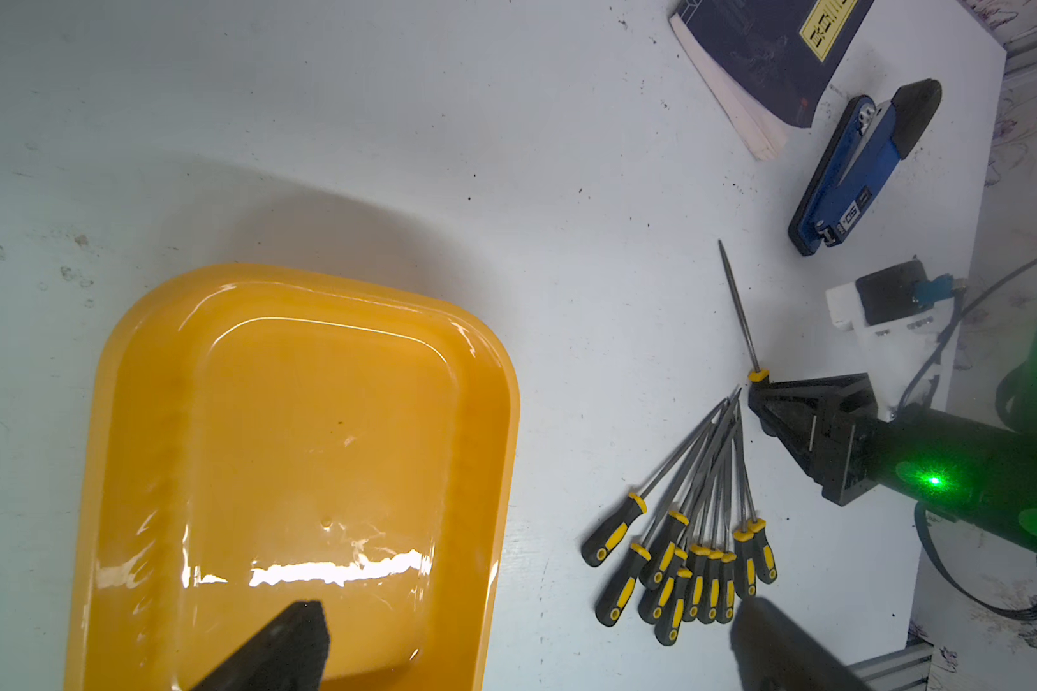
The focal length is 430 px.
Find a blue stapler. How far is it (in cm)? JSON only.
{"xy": [877, 134], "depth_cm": 37.0}
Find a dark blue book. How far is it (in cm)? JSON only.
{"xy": [779, 43], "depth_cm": 33.7}
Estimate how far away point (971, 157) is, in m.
0.514
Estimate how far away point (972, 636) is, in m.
0.559
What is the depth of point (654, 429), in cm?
34.6
